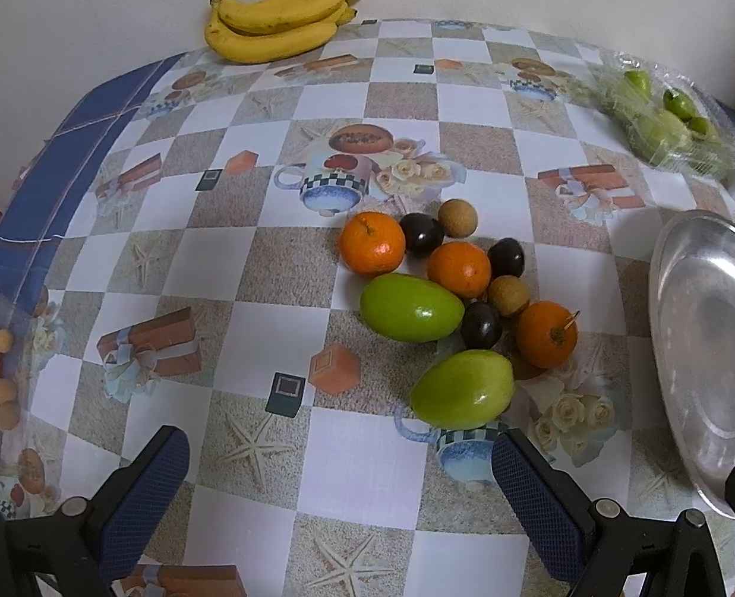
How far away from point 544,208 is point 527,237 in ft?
0.108

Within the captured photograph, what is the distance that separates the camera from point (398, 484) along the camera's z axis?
175 millimetres

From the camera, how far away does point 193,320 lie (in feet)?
0.751

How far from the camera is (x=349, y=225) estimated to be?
214 millimetres

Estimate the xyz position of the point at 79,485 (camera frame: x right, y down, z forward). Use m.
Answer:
(-0.212, 0.136, 0.181)

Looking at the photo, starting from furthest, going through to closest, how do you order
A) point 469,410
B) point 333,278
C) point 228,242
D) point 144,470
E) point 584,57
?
point 584,57 > point 228,242 > point 333,278 > point 469,410 > point 144,470

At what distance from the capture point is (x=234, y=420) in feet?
0.648

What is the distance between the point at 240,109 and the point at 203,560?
0.392m

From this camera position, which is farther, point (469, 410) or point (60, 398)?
point (60, 398)

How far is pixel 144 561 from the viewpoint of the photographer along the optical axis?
156 millimetres

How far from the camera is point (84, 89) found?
1.542 feet

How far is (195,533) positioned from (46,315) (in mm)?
256

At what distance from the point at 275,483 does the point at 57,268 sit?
0.311 m

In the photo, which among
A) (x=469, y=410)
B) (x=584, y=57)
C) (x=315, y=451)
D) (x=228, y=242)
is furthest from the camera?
(x=584, y=57)

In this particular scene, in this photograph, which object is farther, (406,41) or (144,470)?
(406,41)

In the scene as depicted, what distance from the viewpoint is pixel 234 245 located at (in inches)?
9.94

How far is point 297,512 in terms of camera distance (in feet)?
0.565

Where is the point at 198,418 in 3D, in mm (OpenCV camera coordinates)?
(-103, 73, 199)

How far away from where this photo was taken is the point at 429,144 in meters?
0.277

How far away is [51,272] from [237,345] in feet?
0.831

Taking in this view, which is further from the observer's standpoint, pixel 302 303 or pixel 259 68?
pixel 259 68

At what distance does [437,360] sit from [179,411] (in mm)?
162

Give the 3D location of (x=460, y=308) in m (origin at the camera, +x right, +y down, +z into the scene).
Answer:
(0.051, 0.005, 0.194)
